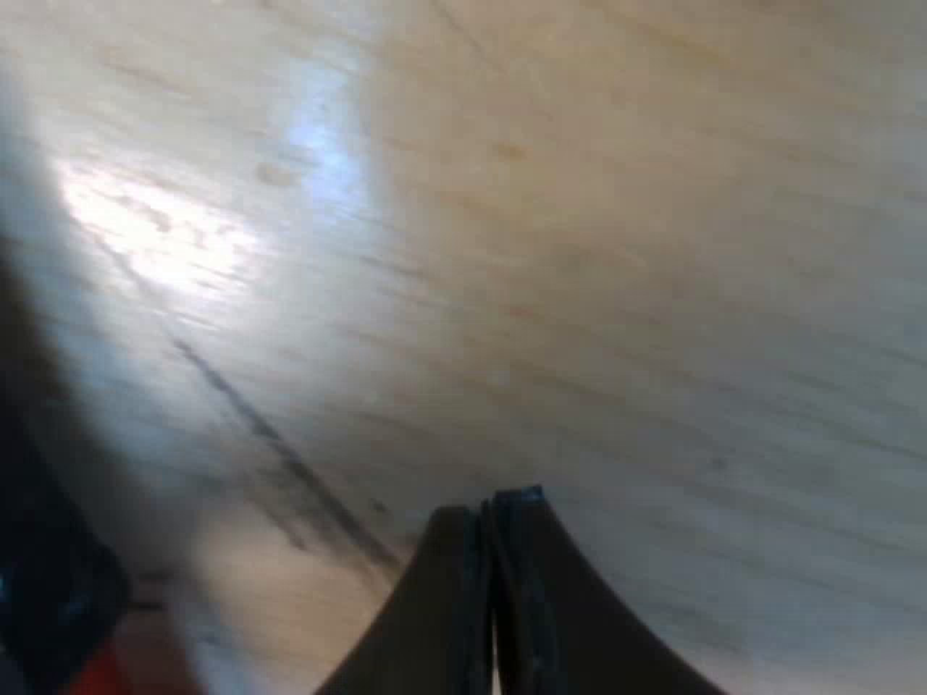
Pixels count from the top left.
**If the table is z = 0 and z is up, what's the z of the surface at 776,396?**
~0mm.

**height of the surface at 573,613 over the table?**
~42mm.

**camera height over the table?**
~112mm.

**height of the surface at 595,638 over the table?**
~47mm.

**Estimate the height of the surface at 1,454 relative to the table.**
~16mm.

